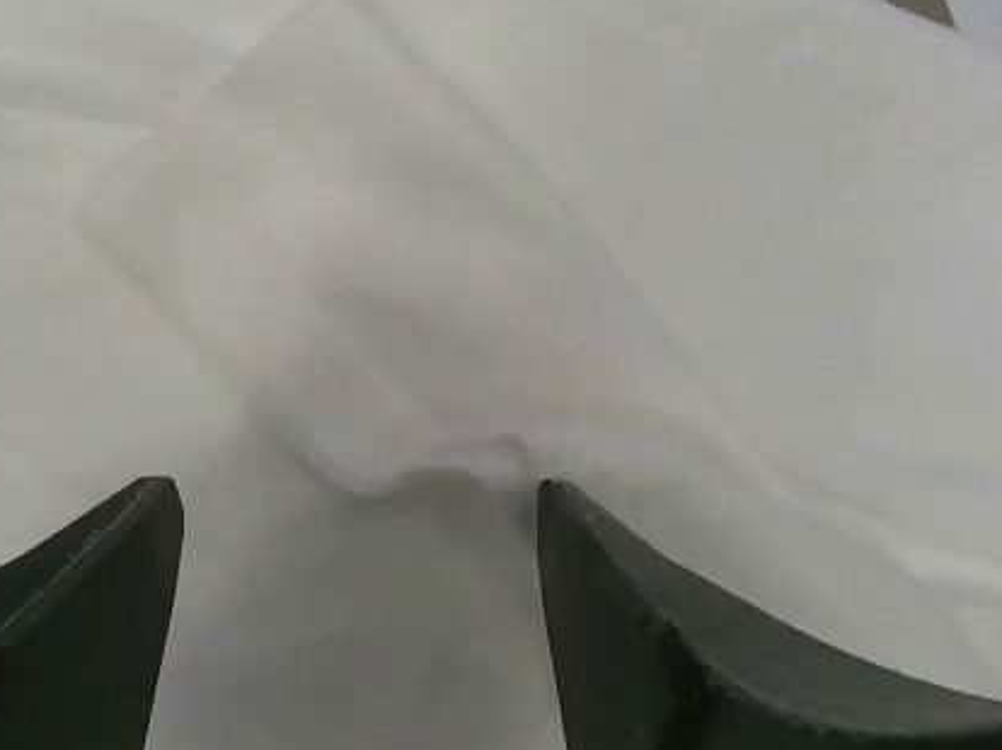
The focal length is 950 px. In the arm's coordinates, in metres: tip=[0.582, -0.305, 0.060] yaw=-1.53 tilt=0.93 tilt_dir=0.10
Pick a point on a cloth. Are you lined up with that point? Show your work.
Cloth: at (308, 160)
Spot straight below the gripper: (378, 485)
Error right in the picture ~ -0.015 m
Error up in the picture ~ 0.065 m
Picture right, in the arm's axes = (cos(yaw), sin(yaw)) = (cos(-1.53), sin(-1.53)) = (0.041, -0.999)
Picture up, in the arm's axes = (-sin(yaw), cos(yaw)) = (0.999, 0.041)
Move = error right * picture right + error up * picture up = -0.015 * (0.041, -0.999) + 0.065 * (0.999, 0.041) = (0.064, 0.018) m
Target = tip + move = (0.582, -0.305) + (0.064, 0.018) = (0.646, -0.287) m
Distance to move = sqrt(0.064**2 + 0.018**2) = 0.066 m
Lined up (within 0.02 m)? 0.066 >= 0.02, so no
